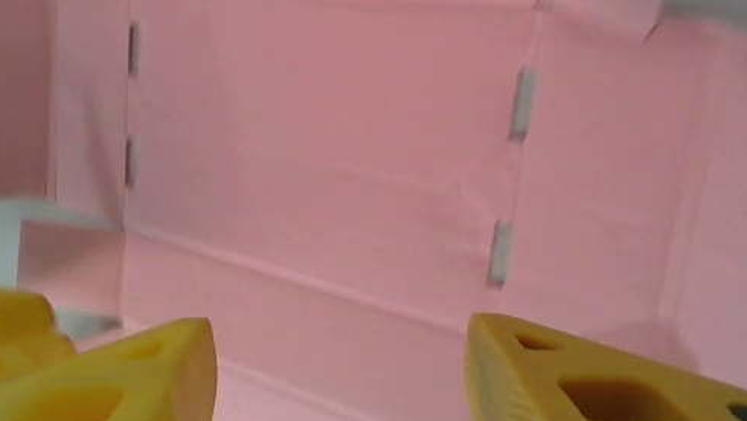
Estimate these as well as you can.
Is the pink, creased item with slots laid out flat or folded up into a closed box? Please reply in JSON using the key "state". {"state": "laid out flat"}
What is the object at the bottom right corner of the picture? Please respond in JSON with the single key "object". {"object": "yellow gripper finger"}
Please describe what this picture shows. The picture shows a pink, creased sheet resembling an unfolded carton with several rectangular slots, viewed between the yellow fingers of a gripper.
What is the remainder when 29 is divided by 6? The remainder is 5.
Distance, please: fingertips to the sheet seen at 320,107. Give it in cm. 11.4
